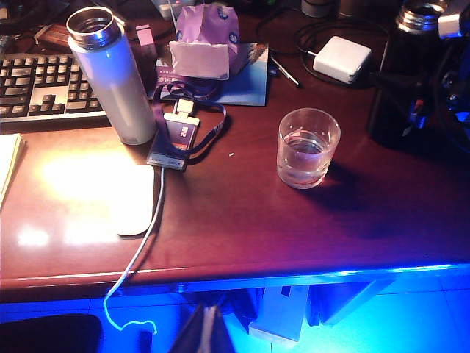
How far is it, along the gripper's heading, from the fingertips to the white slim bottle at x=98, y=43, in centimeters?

34.3 centimeters

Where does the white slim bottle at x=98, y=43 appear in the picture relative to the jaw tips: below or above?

Above

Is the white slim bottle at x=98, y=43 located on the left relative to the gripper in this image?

Yes

